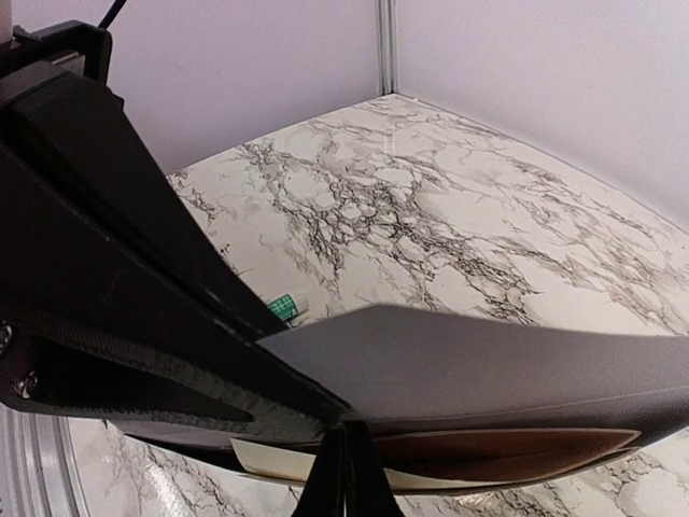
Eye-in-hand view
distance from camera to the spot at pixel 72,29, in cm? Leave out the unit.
6.4
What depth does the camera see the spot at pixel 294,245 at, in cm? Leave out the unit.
39.4
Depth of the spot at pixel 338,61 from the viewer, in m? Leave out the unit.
0.696
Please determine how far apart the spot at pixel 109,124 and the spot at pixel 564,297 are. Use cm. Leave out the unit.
36.5
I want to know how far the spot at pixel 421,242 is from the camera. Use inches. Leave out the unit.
15.0
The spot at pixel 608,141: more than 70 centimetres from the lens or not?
no
